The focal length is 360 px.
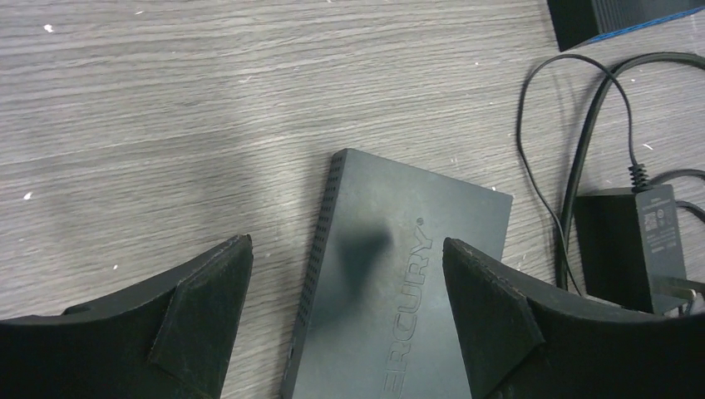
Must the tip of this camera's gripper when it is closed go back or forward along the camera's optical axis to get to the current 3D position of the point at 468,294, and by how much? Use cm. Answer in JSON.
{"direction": "back", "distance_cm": 3.3}

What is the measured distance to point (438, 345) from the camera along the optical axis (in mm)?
182

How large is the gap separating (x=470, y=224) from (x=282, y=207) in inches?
3.88

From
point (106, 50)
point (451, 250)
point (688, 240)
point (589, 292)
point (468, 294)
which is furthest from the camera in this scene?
point (688, 240)

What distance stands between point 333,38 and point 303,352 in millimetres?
159

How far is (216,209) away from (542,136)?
0.206 m

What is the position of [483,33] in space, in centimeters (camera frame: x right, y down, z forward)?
(8.1, -10.4, 22.1)

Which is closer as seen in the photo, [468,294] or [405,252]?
[468,294]

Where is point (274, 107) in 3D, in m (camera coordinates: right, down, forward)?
(-0.039, -0.048, 0.183)

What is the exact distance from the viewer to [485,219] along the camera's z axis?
19.1 centimetres

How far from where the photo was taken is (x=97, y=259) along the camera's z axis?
158 mm

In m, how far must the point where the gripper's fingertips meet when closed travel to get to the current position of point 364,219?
0.025

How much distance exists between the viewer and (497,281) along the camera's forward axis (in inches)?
3.72

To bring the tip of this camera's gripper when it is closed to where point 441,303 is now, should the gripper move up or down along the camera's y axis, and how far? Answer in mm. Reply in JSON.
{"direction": "down", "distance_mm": 34}

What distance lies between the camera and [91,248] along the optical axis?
158mm

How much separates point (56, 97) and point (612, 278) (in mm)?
314

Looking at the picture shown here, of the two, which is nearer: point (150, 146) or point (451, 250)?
point (451, 250)

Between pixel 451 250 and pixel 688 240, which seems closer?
pixel 451 250

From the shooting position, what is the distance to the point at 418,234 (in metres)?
0.179

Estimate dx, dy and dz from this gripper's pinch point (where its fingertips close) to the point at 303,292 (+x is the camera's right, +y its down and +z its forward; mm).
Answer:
(-22, 27, 30)

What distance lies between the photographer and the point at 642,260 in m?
0.204

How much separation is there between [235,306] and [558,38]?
0.844ft

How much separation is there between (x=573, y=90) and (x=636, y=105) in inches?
2.45

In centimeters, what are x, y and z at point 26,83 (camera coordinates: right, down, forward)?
(-13.8, -5.0, 15.1)

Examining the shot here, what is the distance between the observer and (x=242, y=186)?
6.99 inches

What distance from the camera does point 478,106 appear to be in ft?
0.721

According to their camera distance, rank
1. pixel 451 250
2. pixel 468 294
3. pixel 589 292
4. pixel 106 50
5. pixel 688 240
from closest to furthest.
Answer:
1. pixel 468 294
2. pixel 451 250
3. pixel 106 50
4. pixel 589 292
5. pixel 688 240
